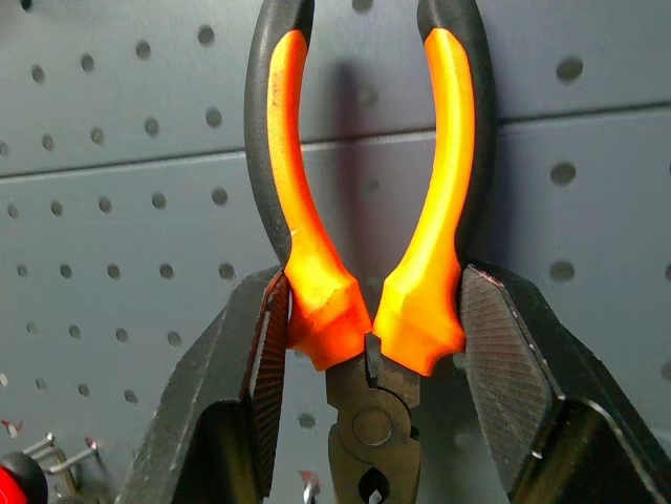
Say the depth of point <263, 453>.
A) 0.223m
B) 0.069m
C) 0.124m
B)
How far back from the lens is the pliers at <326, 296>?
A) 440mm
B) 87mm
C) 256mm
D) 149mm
B)
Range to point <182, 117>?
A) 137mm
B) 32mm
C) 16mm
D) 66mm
A)
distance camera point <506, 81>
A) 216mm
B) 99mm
B)
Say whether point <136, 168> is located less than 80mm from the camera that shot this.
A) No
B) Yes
A)
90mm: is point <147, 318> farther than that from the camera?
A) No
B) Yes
B)
